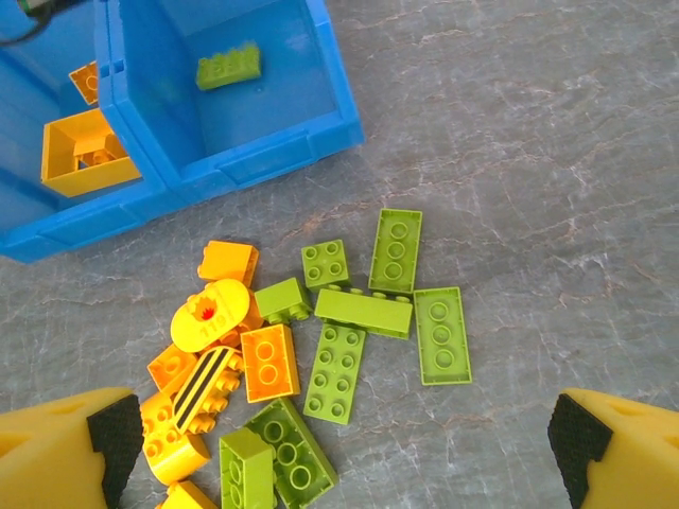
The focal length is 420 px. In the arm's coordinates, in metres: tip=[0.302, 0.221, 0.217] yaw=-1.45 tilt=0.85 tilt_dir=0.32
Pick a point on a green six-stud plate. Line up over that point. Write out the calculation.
Green six-stud plate: pixel (442, 334)
Going straight down, the gripper lands at: (410, 411)
Error right in the picture ~ 0.026 m
Error up in the picture ~ 0.049 m
Picture right, in the arm's axes = (cos(yaw), sin(yaw)) = (cos(-1.45), sin(-1.45)) = (0.121, -0.993)
Picture up, in the arm's axes = (-sin(yaw), cos(yaw)) = (0.993, 0.121)
Move = error right * picture right + error up * picture up = 0.026 * (0.121, -0.993) + 0.049 * (0.993, 0.121) = (0.052, -0.020) m
Target = tip + move = (0.302, 0.221) + (0.052, -0.020) = (0.354, 0.201) m
Distance to move = sqrt(0.052**2 + (-0.020)**2) = 0.056 m
Lined up already (within 0.02 m)? 0.056 >= 0.02, so no
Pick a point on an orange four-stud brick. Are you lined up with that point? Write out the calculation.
Orange four-stud brick: pixel (268, 363)
Going straight down, the gripper lands at: (410, 411)
Error right in the picture ~ -0.094 m
Error up in the picture ~ 0.032 m
Picture right, in the arm's axes = (cos(yaw), sin(yaw)) = (cos(-1.45), sin(-1.45)) = (0.121, -0.993)
Picture up, in the arm's axes = (-sin(yaw), cos(yaw)) = (0.993, 0.121)
Move = error right * picture right + error up * picture up = -0.094 * (0.121, -0.993) + 0.032 * (0.993, 0.121) = (0.020, 0.097) m
Target = tip + move = (0.302, 0.221) + (0.020, 0.097) = (0.322, 0.318) m
Distance to move = sqrt(0.020**2 + 0.097**2) = 0.099 m
Lined up (within 0.02 m)? 0.099 >= 0.02, so no
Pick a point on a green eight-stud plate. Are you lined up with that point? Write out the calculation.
Green eight-stud plate: pixel (334, 371)
Going straight down, the gripper lands at: (410, 411)
Error right in the picture ~ -0.049 m
Error up in the picture ~ 0.026 m
Picture right, in the arm's axes = (cos(yaw), sin(yaw)) = (cos(-1.45), sin(-1.45)) = (0.121, -0.993)
Picture up, in the arm's axes = (-sin(yaw), cos(yaw)) = (0.993, 0.121)
Move = error right * picture right + error up * picture up = -0.049 * (0.121, -0.993) + 0.026 * (0.993, 0.121) = (0.020, 0.052) m
Target = tip + move = (0.302, 0.221) + (0.020, 0.052) = (0.322, 0.273) m
Distance to move = sqrt(0.020**2 + 0.052**2) = 0.056 m
Lined up (within 0.02 m)? 0.056 >= 0.02, so no
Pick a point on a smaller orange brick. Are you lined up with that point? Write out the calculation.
Smaller orange brick: pixel (87, 80)
Going straight down, the gripper lands at: (410, 411)
Error right in the picture ~ -0.293 m
Error up in the picture ~ 0.302 m
Picture right, in the arm's axes = (cos(yaw), sin(yaw)) = (cos(-1.45), sin(-1.45)) = (0.121, -0.993)
Picture up, in the arm's axes = (-sin(yaw), cos(yaw)) = (0.993, 0.121)
Move = error right * picture right + error up * picture up = -0.293 * (0.121, -0.993) + 0.302 * (0.993, 0.121) = (0.264, 0.327) m
Target = tip + move = (0.302, 0.221) + (0.264, 0.327) = (0.566, 0.548) m
Distance to move = sqrt(0.264**2 + 0.327**2) = 0.420 m
Lined up (within 0.02 m)? 0.420 >= 0.02, so no
